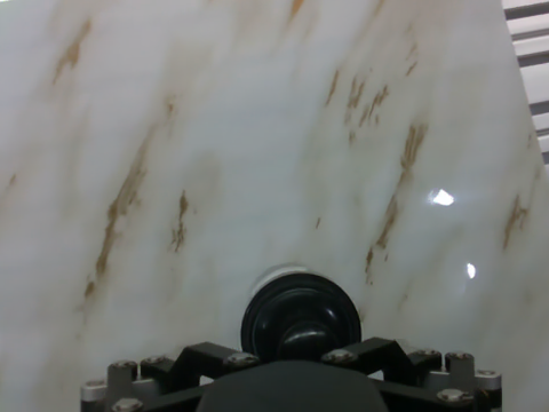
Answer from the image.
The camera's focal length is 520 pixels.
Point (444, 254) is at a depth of thirty-nine centimetres.
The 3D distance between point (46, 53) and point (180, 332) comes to twenty-three centimetres.
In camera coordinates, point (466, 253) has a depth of thirty-nine centimetres.
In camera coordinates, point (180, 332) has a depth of thirty-eight centimetres.
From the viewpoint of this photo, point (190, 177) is thirty-nine centimetres away.
